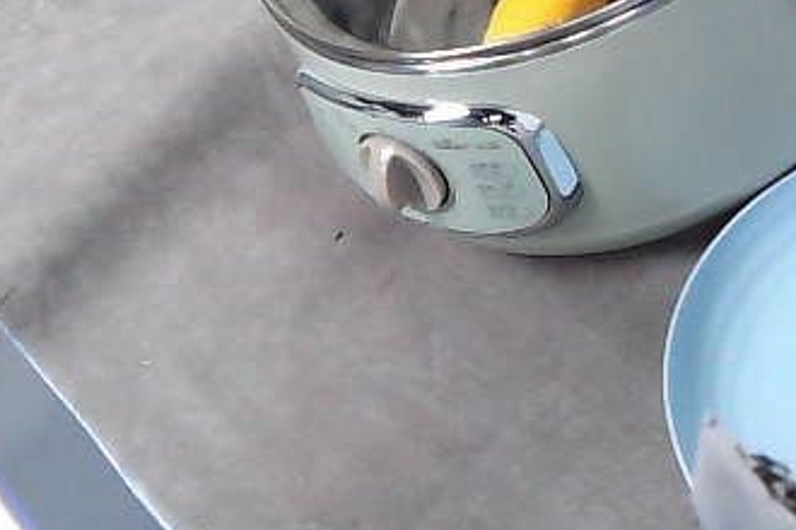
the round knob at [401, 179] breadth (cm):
3.8
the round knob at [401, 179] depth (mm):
410
